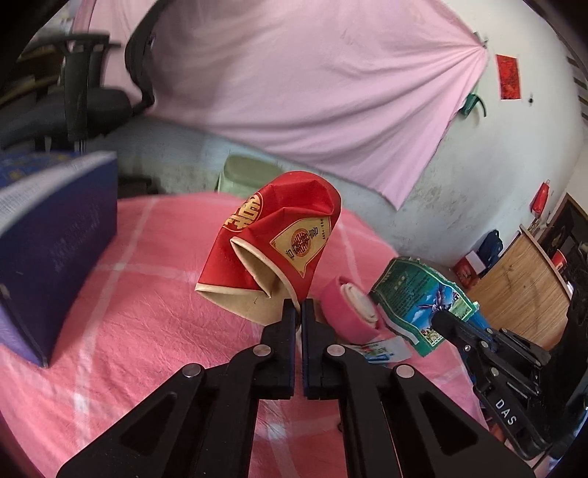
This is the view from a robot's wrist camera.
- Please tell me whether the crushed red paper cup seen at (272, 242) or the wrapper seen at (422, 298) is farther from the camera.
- the wrapper
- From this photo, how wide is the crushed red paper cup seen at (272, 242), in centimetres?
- 5.7 cm
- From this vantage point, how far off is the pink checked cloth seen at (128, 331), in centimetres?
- 9.5 cm
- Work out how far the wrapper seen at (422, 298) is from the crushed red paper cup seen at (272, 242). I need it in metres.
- 0.128 m
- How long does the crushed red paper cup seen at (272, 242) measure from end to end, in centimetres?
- 9.1 cm
